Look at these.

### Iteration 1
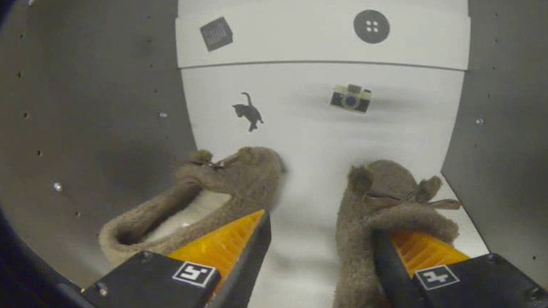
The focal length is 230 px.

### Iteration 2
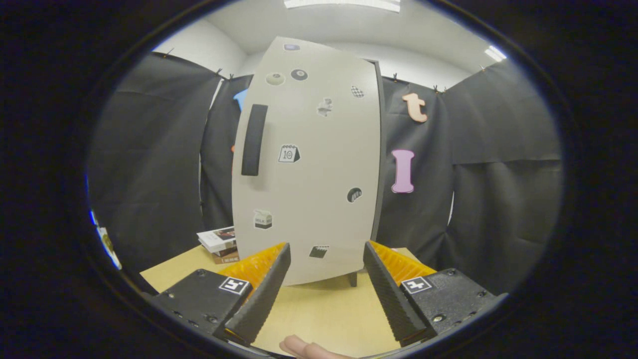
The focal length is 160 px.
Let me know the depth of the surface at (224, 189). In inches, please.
Approx. 35.5 inches.

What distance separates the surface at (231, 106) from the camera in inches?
Approx. 34.5 inches.

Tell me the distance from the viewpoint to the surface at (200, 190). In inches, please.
Approx. 34.1 inches.

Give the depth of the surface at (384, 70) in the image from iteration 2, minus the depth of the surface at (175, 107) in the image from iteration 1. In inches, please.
26.1 inches.

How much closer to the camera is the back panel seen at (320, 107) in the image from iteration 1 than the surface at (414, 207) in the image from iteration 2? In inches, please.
28.5 inches.

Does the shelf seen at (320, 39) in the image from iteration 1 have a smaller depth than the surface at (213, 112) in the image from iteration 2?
Yes.

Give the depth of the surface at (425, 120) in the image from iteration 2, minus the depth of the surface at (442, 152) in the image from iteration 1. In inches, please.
26.1 inches.

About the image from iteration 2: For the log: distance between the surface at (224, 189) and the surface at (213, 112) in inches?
Approx. 25.4 inches.

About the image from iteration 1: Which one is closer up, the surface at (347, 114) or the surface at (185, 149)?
The surface at (347, 114).

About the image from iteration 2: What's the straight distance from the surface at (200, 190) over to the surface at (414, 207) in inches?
Approx. 59.0 inches.

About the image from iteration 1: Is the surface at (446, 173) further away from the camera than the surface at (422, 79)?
Yes.

